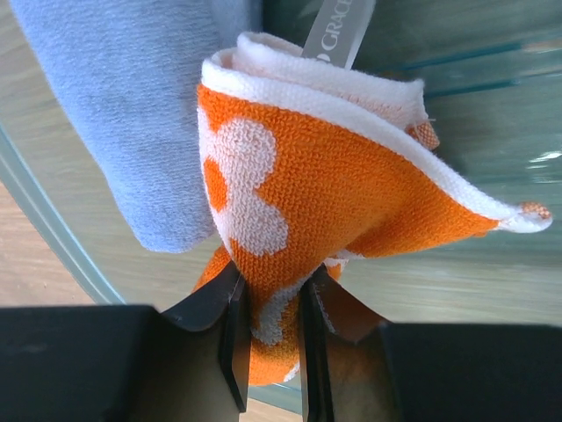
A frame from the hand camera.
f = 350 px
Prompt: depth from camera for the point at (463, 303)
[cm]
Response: around 18.6 centimeters

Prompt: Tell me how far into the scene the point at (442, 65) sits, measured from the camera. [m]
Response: around 0.132 meters

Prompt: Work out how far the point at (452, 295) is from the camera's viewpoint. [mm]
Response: around 187 millimeters

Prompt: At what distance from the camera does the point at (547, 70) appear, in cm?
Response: around 12.0 centimeters

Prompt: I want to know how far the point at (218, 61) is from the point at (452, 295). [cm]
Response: around 16.9 centimeters

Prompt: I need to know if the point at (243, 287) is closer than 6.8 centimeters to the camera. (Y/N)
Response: N

